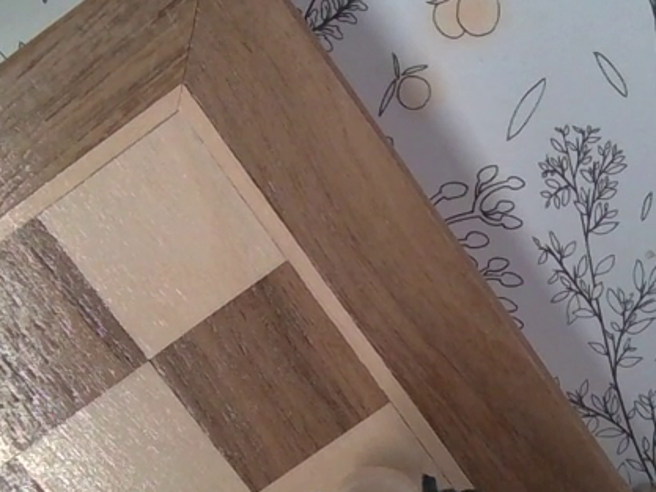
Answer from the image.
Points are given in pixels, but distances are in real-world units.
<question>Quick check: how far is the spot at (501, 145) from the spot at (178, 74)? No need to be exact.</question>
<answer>~6 centimetres</answer>
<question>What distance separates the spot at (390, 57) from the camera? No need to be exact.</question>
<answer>~14 centimetres</answer>
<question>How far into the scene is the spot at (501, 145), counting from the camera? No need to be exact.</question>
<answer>~14 centimetres</answer>
